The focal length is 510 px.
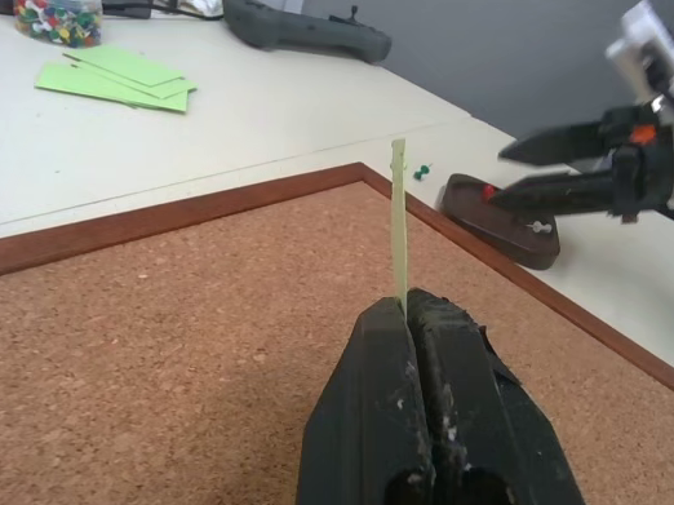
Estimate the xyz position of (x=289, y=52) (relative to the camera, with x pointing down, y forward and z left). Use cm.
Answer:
(-23.9, 61.6, 5.5)

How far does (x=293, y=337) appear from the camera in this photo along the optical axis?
7.62 inches

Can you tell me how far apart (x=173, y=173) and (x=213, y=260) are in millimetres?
106

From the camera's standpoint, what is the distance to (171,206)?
24.4 centimetres

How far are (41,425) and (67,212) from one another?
13.2 cm

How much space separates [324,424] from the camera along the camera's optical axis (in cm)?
6.4

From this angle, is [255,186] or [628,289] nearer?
[255,186]

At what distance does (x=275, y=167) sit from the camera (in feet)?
1.15

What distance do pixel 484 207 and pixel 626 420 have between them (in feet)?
0.61

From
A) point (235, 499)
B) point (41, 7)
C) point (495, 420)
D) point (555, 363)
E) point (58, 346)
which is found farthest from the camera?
point (41, 7)

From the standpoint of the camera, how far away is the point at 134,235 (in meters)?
0.22

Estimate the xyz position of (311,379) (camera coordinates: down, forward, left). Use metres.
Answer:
(0.045, 0.179, 0.009)

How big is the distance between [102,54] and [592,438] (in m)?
0.44

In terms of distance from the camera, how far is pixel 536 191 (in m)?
0.32

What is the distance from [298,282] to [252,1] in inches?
18.88

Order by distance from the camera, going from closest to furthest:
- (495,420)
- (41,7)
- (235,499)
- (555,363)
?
(495,420) < (235,499) < (555,363) < (41,7)

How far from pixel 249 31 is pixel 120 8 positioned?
132 mm

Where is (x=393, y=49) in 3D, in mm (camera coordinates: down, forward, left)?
(-336, 845, -94)

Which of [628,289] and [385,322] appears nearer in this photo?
[385,322]

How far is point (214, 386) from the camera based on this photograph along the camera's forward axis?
0.539 feet

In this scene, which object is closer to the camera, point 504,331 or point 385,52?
point 504,331

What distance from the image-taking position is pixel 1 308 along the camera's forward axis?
0.17 metres

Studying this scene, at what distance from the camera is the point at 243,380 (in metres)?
0.17
